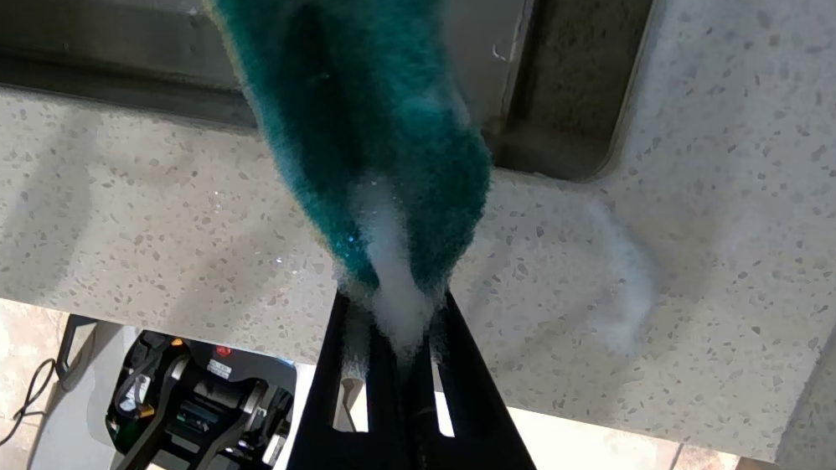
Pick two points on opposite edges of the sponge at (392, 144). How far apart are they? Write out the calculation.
True size ≈ 3.2 cm
Edges: (286, 185), (469, 116)
Apparent size = sqrt((469 - 286)^2 + (185 - 116)^2) = 196 px
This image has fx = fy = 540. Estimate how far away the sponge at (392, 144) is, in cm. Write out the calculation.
Depth = focal length * true size / apparent size = 540 * 3.2 / 196 = 8.8 cm
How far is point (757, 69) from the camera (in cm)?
19.7
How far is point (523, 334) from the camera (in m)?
0.240
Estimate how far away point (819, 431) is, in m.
0.216
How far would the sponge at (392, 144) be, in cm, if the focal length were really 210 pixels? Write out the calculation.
Depth = focal length * true size / apparent size = 210 * 3.2 / 196 = 3.4 cm
